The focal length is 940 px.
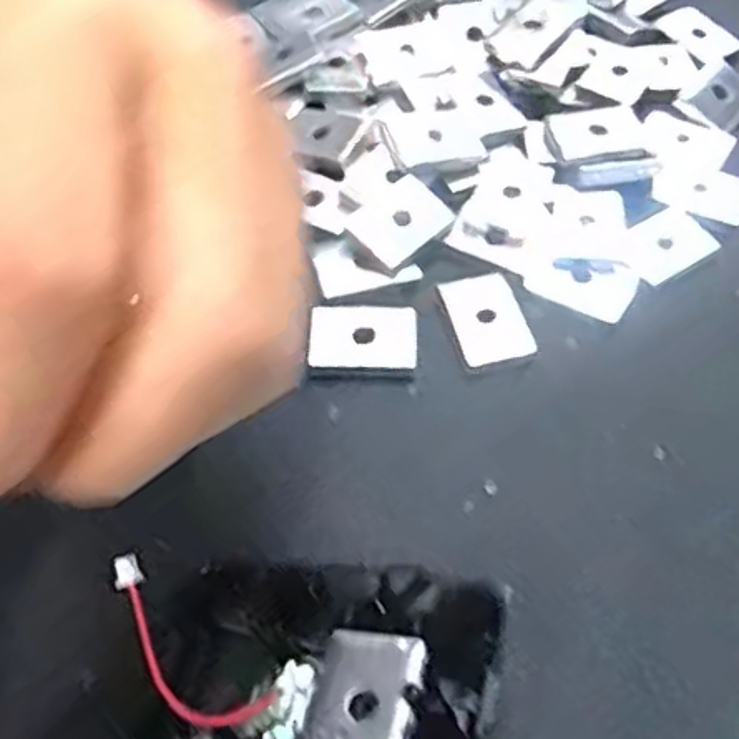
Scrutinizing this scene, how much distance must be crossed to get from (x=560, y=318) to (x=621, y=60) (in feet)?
0.35

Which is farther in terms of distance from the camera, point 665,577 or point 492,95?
point 492,95

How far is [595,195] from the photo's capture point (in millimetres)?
268

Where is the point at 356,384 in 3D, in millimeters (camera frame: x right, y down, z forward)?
(-3, 4, 246)

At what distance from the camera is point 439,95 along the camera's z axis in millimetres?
300

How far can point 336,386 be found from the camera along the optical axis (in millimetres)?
246

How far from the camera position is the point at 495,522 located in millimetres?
225

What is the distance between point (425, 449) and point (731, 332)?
0.09m

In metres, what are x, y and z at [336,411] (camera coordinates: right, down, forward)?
(-0.008, 0.011, 0.243)

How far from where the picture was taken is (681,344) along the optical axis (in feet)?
0.83

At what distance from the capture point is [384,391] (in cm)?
24.6

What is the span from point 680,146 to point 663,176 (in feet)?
0.06

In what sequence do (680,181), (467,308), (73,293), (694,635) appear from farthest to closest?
(680,181), (467,308), (694,635), (73,293)

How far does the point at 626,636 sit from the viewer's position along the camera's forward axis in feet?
0.69

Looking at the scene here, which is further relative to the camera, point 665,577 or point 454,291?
point 454,291

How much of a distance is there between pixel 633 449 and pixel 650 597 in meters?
0.04

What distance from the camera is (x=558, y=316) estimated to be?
25.6 centimetres

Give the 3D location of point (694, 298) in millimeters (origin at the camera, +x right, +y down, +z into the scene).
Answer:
(93, -20, 262)

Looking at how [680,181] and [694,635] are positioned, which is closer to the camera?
[694,635]

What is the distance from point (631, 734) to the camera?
196 millimetres

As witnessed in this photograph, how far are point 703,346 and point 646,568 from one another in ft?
0.23

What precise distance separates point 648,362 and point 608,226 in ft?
0.14

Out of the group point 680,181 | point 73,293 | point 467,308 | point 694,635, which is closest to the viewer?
point 73,293
